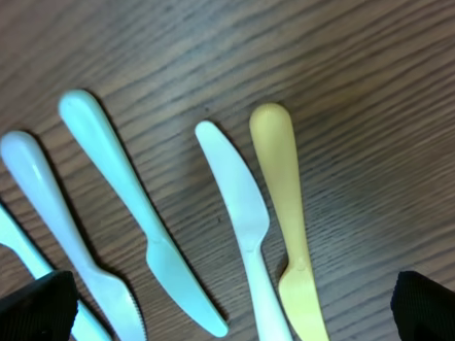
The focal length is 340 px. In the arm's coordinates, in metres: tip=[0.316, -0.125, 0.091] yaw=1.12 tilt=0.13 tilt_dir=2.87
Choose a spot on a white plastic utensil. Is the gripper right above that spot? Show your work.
White plastic utensil: at (21, 152)
Where the gripper would land: (234, 178)
Gap right in the image ≈ -0.120 m
Gap up in the image ≈ 0.014 m
Image right, in the arm's axes = (cos(yaw), sin(yaw)) = (cos(1.12), sin(1.12)) = (0.436, 0.900)
Image up, in the arm's axes = (-sin(yaw), cos(yaw)) = (-0.900, 0.436)
Move = gap right × image right + gap up × image up = -0.120 × (0.436, 0.900) + 0.014 × (-0.900, 0.436) = (-0.065, -0.102) m
New position = tip + move = (0.316, -0.125) + (-0.065, -0.102) = (0.251, -0.227) m
Length of the move = √((-0.065)² + (-0.102)²) = 0.121 m
Lined up (within 0.02 m)? 0.121 ≥ 0.02, so no
